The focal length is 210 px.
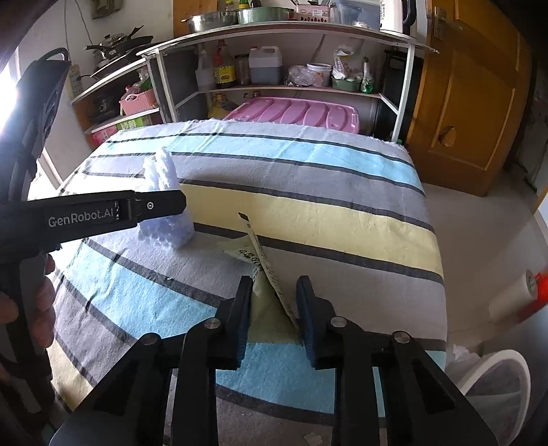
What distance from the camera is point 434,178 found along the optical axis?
0.910 meters

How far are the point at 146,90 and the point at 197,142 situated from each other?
0.814 m

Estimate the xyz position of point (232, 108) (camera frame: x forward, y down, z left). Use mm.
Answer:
(1042, -694, 228)

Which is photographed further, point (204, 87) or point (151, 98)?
point (204, 87)

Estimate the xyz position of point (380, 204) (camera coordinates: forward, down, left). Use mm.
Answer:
(168, -23, -95)

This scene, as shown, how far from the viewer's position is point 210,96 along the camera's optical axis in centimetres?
102.4

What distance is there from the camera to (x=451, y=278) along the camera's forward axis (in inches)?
24.11

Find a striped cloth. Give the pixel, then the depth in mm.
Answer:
(308,212), 166 mm

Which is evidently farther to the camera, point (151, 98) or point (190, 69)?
point (190, 69)

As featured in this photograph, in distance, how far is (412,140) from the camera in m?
0.808

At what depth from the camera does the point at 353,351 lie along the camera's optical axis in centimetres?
6.0

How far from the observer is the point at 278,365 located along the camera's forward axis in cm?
9.8

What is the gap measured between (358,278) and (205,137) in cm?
25.9

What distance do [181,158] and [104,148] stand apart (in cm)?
26.0

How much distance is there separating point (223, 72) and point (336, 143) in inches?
38.95

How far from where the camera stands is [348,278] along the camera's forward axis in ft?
0.421

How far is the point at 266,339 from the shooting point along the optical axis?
10.6 cm

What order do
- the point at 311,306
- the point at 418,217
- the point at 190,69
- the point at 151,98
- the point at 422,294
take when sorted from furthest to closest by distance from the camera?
the point at 190,69, the point at 151,98, the point at 418,217, the point at 422,294, the point at 311,306
